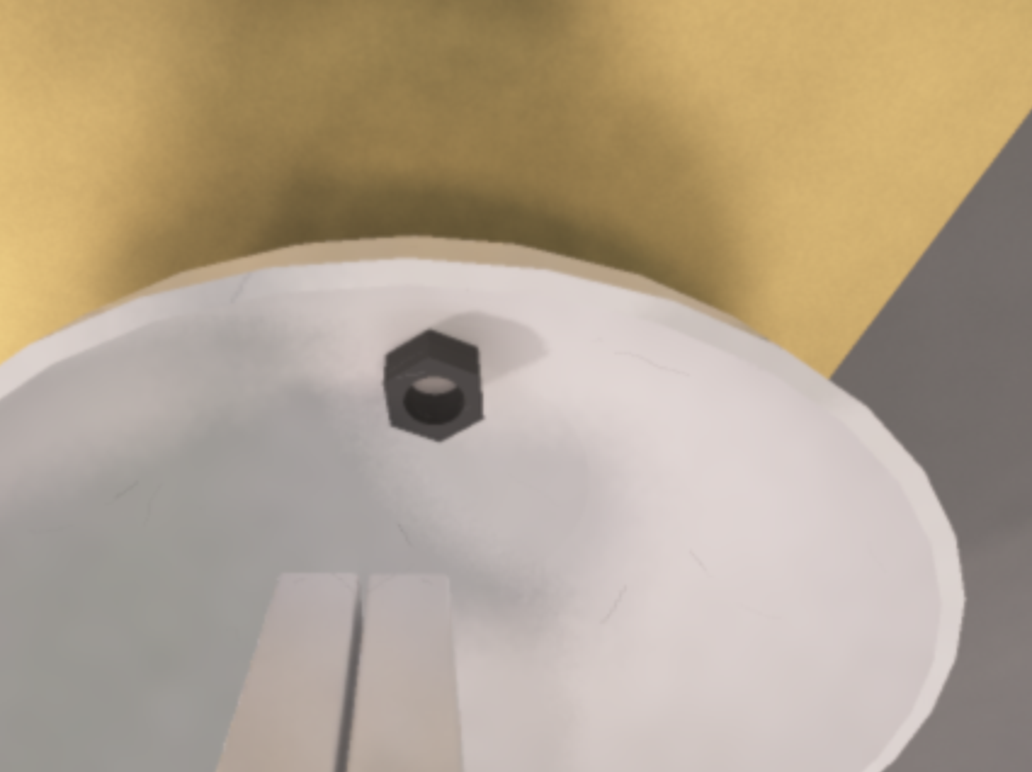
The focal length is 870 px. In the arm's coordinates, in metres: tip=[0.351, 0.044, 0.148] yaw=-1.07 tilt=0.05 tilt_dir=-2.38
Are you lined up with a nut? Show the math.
Nut: pixel (433, 406)
Going straight down, the gripper lands at: (391, 334)
Error right in the picture: about 0.008 m
Error up in the picture: about -0.013 m
Picture right, in the arm's axes = (cos(yaw), sin(yaw)) = (cos(-1.07), sin(-1.07)) = (0.480, -0.877)
Picture up, in the arm's axes = (-sin(yaw), cos(yaw)) = (0.877, 0.480)
Move = error right * picture right + error up * picture up = 0.008 * (0.480, -0.877) + (-0.013) * (0.877, 0.480) = (-0.008, -0.013) m
Goal = tip + move = (0.351, 0.044) + (-0.008, -0.013) = (0.343, 0.031) m
Distance to move = sqrt((-0.008)^2 + (-0.013)^2) = 0.015 m
Lined up (within 0.02 m)? 0.015 < 0.02, so yes
